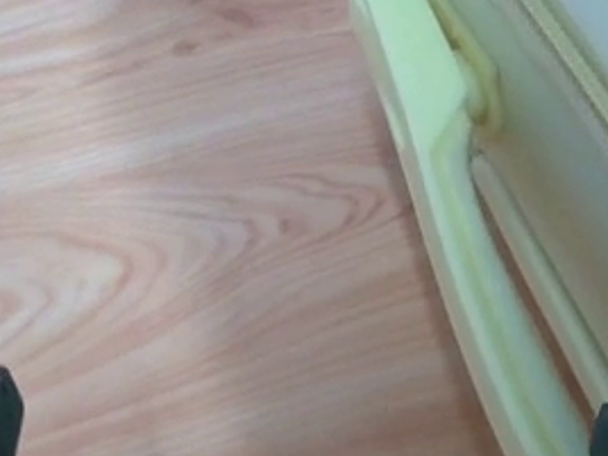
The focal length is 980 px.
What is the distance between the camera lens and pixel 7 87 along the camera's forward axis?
30.2 centimetres

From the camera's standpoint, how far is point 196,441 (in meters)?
0.235

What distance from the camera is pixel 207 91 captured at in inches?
11.67

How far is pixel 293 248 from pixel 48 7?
0.404 feet

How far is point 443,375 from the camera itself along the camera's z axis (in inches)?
9.50

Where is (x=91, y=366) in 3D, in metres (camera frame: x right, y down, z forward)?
(-0.054, 0.035, 0.248)

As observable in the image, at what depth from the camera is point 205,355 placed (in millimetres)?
248

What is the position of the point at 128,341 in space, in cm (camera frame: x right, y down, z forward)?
(-4.5, 2.9, 25.1)

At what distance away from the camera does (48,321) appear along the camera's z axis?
25.6 cm

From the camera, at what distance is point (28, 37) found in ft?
1.027

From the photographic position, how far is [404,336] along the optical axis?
0.248m

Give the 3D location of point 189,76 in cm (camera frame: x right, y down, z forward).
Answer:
(-3.5, -4.6, 30.1)

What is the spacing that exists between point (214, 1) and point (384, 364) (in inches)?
5.44

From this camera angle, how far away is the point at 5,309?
258 mm

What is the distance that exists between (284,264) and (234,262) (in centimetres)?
1.3
